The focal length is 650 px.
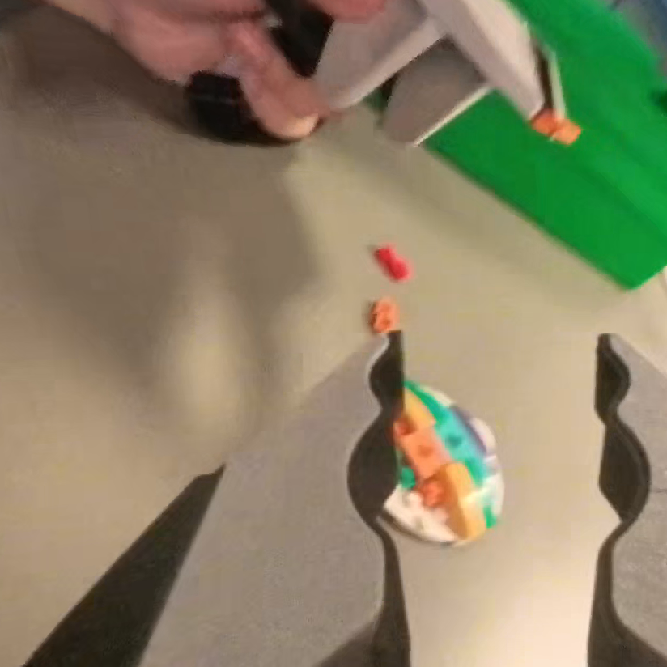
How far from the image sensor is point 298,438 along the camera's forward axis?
0.343 ft

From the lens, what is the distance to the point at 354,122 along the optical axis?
1.211ft

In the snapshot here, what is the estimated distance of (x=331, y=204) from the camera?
0.30 metres

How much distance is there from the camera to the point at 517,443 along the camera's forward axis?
0.856ft

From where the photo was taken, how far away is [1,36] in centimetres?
26.1

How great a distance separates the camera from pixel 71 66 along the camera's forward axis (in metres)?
0.27

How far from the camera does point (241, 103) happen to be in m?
0.28

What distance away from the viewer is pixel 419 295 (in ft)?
0.97

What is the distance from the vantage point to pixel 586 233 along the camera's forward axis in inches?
16.40
